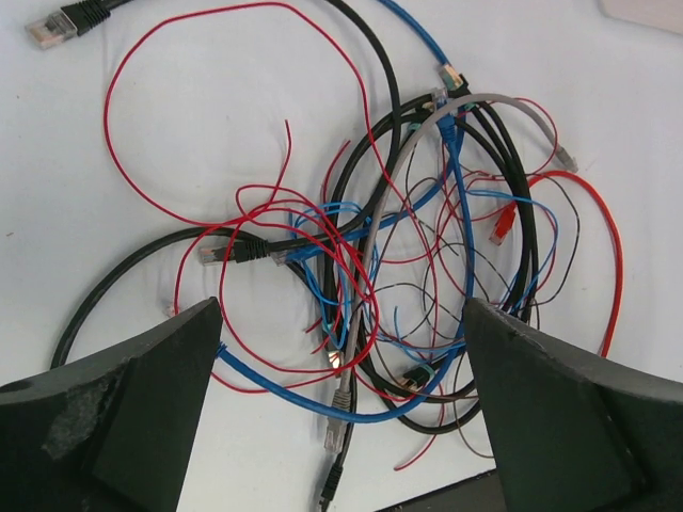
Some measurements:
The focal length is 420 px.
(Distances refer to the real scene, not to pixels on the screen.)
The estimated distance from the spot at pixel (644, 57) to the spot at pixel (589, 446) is 646 millimeters.
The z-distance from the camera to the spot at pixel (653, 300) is 539 millimeters.
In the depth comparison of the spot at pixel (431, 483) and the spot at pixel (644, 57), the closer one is the spot at pixel (431, 483).
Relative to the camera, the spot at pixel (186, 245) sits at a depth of 262 millimeters.
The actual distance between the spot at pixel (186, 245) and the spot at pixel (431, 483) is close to 284 millimeters.
